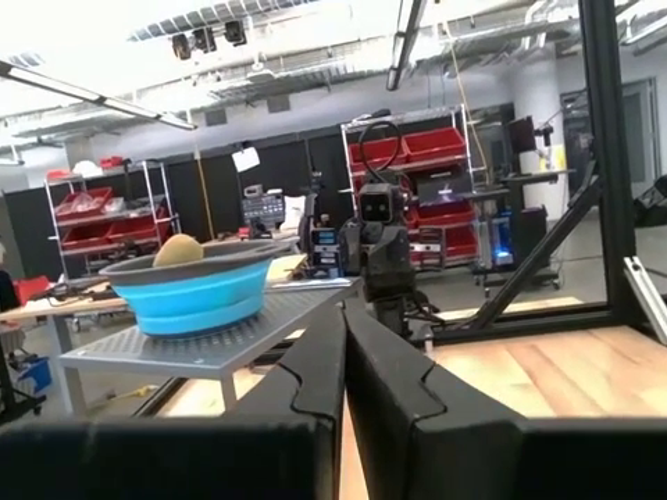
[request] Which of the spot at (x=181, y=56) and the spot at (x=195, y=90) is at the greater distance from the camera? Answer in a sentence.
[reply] In this photo, of the spot at (x=181, y=56) and the spot at (x=195, y=90), the more distant one is the spot at (x=195, y=90).
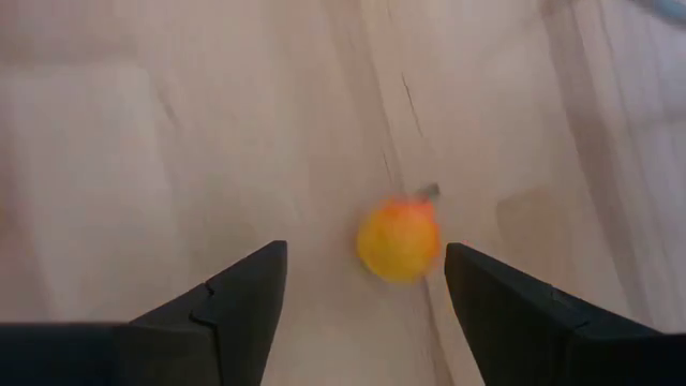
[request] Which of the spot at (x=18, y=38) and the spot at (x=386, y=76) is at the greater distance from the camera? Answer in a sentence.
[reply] In this photo, of the spot at (x=18, y=38) and the spot at (x=386, y=76), the more distant one is the spot at (x=386, y=76).
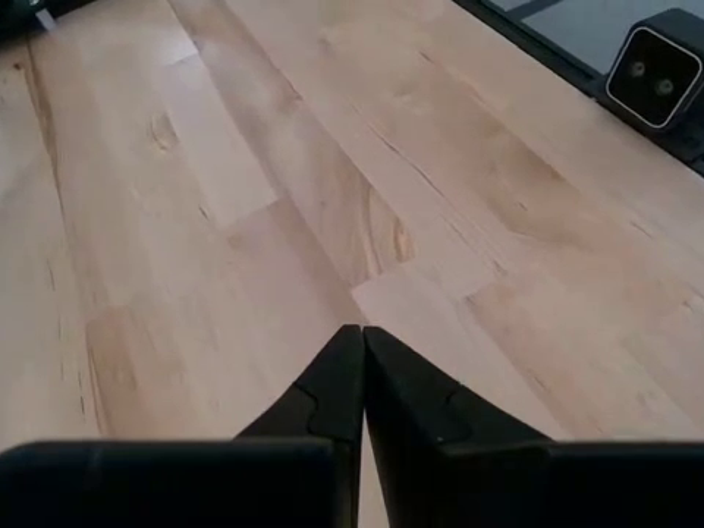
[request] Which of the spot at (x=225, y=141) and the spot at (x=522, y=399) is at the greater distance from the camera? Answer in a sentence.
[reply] In this photo, of the spot at (x=225, y=141) and the spot at (x=522, y=399), the more distant one is the spot at (x=225, y=141).
